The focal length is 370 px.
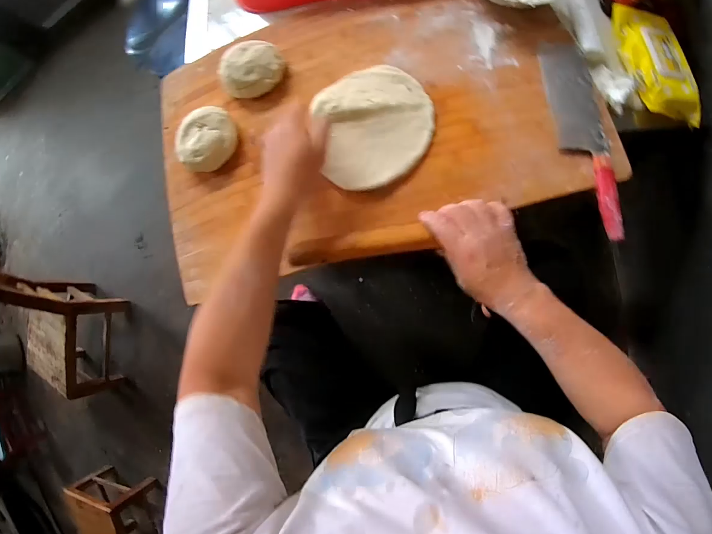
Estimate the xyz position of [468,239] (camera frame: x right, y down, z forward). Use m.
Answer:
(0.113, -0.029, 0.363)

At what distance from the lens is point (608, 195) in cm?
38.9

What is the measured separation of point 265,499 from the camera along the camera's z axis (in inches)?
9.50

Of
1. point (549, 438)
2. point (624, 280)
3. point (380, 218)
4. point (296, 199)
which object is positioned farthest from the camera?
point (624, 280)

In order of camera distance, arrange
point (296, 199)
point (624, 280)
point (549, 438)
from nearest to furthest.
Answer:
1. point (549, 438)
2. point (296, 199)
3. point (624, 280)

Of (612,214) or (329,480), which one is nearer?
(329,480)

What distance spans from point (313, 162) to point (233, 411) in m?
0.259

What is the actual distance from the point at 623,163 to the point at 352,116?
14.91 inches

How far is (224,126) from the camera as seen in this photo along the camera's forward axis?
481 mm

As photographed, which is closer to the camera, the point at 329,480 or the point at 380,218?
the point at 329,480

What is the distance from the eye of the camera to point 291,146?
0.375m

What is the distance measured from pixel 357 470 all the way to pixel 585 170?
45.0 centimetres

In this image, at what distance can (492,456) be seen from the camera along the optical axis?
10.13 inches

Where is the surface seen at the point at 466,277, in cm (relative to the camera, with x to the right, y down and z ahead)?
(11.1, 1.1, 36.3)

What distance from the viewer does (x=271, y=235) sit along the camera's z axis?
36.1 cm

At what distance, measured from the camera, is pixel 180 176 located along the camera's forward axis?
51.5 cm

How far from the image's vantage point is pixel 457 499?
0.718 feet

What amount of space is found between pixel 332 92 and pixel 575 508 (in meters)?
0.518

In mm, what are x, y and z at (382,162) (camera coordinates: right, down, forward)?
(31, -132, 455)

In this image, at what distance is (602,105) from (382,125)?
325 millimetres

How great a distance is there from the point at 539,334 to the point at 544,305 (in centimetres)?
3.0

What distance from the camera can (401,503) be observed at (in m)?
0.225
